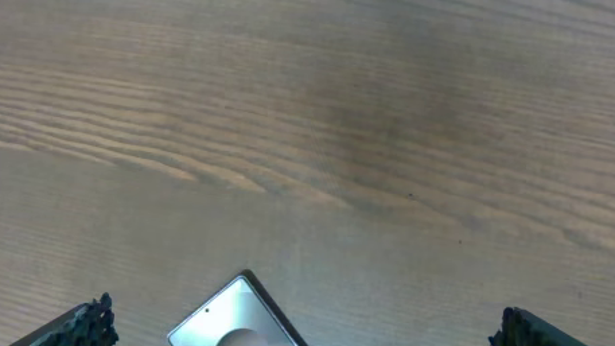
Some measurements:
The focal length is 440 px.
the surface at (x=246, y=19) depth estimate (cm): 41.4
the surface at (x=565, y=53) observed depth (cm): 37.9
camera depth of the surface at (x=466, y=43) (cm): 38.9
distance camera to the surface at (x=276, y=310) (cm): 34.2
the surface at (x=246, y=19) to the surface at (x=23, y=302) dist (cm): 31.1
